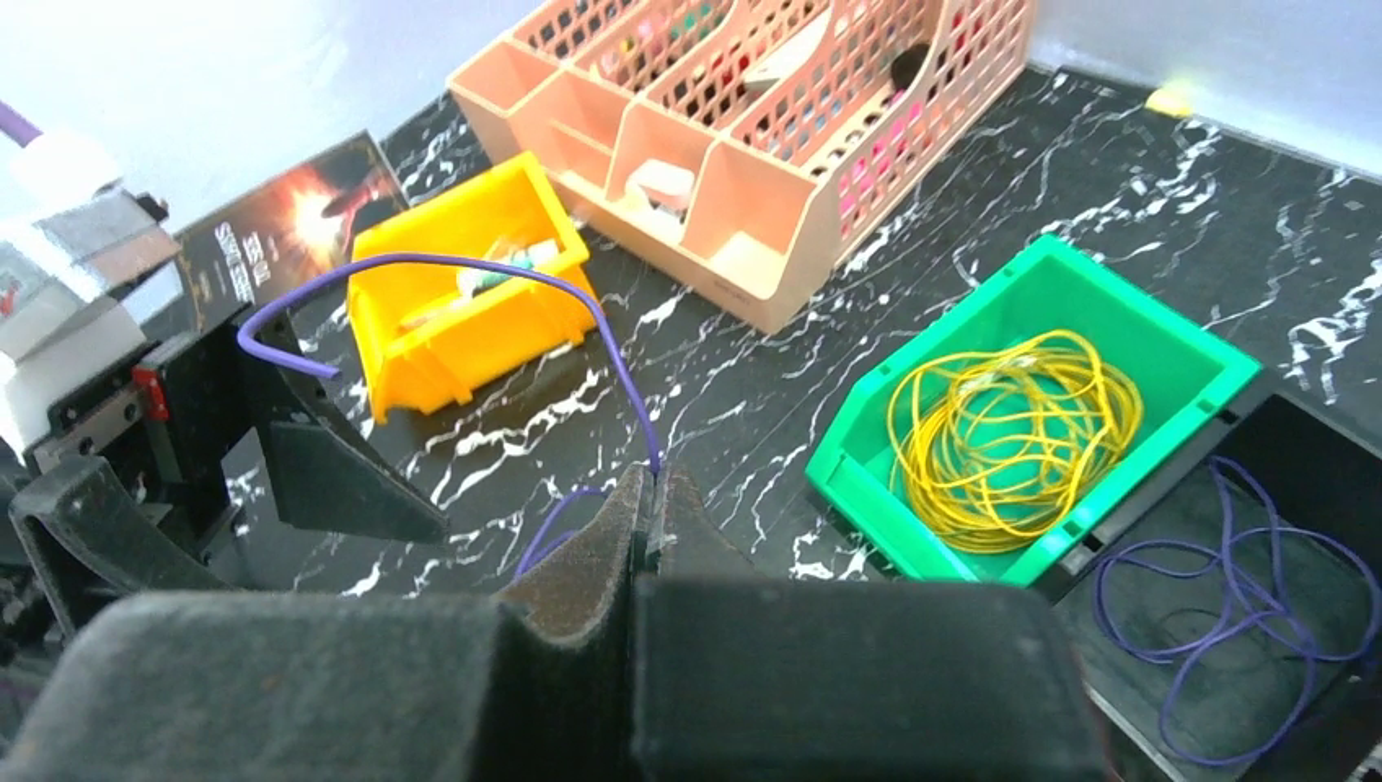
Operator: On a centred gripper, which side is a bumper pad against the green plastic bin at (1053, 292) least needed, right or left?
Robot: left
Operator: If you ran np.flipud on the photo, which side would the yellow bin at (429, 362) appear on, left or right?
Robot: left
